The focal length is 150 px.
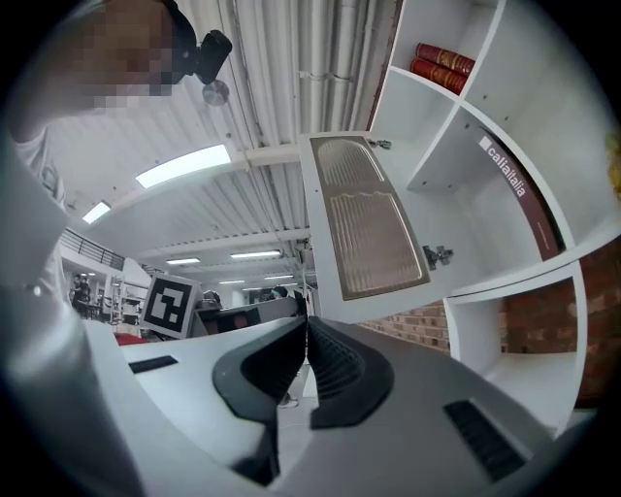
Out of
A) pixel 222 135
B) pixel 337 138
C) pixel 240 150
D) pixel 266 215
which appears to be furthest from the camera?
pixel 266 215

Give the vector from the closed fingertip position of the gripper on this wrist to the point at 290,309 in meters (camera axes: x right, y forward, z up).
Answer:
(-0.019, 0.079, -0.030)

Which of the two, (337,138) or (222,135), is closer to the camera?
(337,138)

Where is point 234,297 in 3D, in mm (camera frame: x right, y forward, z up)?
(-2133, 3745, -1422)

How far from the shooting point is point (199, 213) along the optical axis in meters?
2.254

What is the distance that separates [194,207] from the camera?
6.866ft

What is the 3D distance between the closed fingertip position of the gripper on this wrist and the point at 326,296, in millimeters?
183

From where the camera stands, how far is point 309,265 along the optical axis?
3.760 metres

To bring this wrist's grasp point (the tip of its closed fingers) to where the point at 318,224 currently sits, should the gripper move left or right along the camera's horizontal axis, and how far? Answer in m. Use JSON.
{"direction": "right", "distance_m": 0.027}

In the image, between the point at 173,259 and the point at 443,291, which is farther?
the point at 173,259

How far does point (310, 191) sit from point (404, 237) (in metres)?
0.266

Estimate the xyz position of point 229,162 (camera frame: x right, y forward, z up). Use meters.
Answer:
(-0.746, 1.149, 0.781)

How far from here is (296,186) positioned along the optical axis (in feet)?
6.805

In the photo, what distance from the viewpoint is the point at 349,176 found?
0.396 m

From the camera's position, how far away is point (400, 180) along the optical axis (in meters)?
0.388

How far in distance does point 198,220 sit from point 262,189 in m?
1.573

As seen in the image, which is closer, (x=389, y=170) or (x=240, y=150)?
(x=389, y=170)

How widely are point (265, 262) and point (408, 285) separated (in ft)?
12.209

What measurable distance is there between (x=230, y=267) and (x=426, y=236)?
4149 mm

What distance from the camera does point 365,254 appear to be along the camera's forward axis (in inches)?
12.14

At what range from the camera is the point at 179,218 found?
7.430 ft

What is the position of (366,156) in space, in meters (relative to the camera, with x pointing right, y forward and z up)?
(0.188, 0.429, 0.302)

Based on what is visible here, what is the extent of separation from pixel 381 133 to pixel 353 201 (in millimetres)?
412

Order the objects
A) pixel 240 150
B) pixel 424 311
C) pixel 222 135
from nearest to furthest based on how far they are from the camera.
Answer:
pixel 424 311
pixel 222 135
pixel 240 150

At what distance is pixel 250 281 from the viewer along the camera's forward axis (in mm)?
3867

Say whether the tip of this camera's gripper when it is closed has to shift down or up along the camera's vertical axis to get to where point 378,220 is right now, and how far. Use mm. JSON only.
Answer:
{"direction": "up", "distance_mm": 117}

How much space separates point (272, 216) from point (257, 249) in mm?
1171
